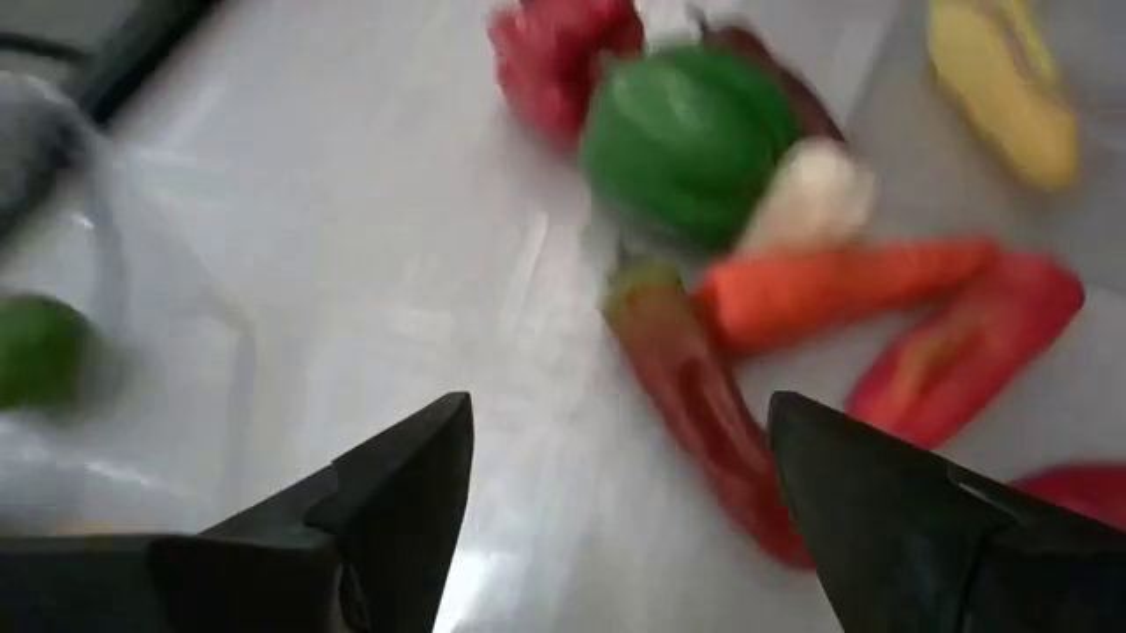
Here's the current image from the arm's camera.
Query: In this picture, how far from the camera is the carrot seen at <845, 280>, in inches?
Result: The camera is 8.8 in from the carrot seen at <845, 280>.
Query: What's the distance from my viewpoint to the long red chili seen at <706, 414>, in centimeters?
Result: 20.0 cm, roughly.
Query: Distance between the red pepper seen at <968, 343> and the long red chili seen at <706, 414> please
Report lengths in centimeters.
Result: 10.2 cm
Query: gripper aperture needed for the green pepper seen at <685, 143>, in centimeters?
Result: Something like 8.0 cm.
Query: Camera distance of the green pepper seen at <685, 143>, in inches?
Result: The green pepper seen at <685, 143> sits about 8.5 in away.
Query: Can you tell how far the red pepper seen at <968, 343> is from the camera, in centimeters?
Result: Roughly 20.8 cm.
